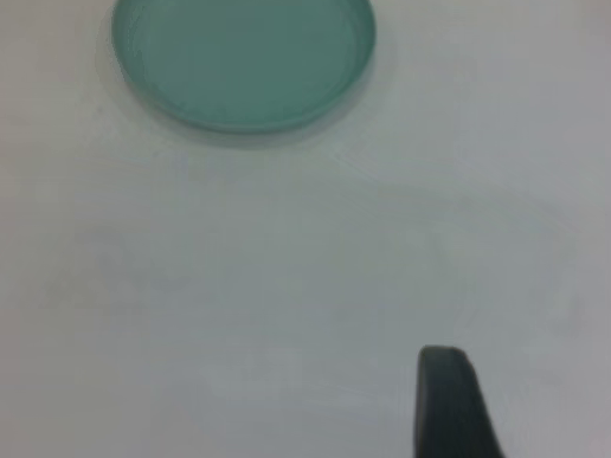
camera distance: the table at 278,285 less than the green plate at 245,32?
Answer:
Yes
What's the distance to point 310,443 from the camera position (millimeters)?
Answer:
423
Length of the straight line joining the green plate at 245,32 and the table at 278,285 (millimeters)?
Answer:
226
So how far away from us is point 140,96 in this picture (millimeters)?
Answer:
547
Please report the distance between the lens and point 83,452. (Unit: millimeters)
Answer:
413
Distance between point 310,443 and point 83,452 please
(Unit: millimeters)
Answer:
130
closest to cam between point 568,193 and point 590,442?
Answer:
point 590,442
